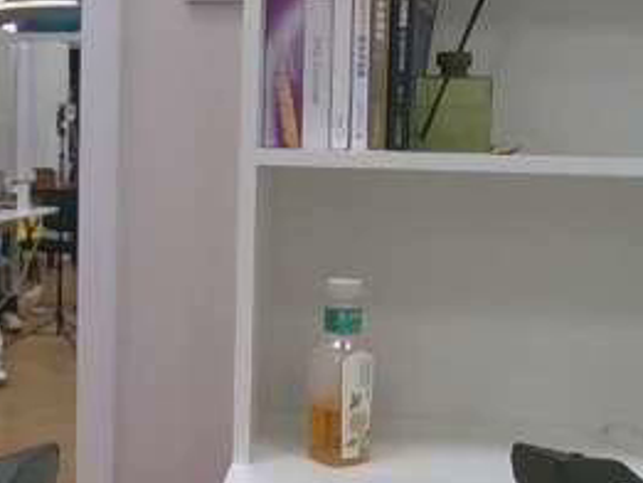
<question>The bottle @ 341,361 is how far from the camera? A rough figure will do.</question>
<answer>105 cm</answer>
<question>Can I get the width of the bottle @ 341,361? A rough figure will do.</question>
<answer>7 cm</answer>
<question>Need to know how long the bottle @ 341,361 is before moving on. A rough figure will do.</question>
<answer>20 cm</answer>
